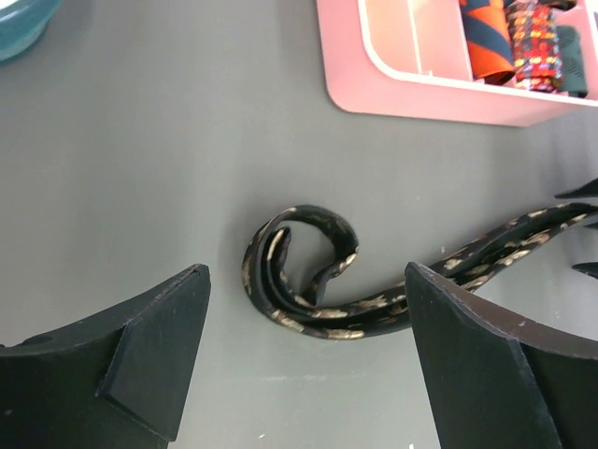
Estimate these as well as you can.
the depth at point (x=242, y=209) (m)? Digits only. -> 0.296
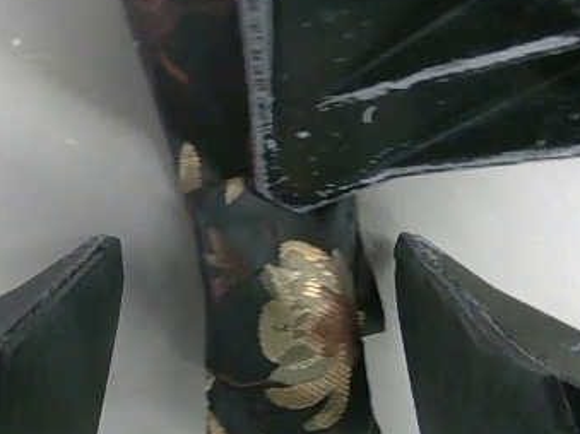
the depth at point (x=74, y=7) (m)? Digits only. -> 0.148
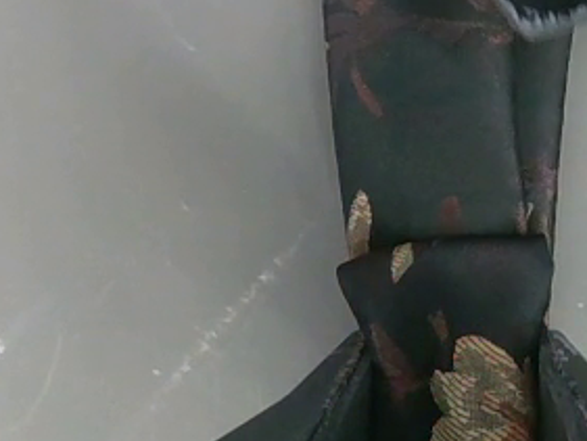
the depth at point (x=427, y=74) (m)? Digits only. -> 0.129
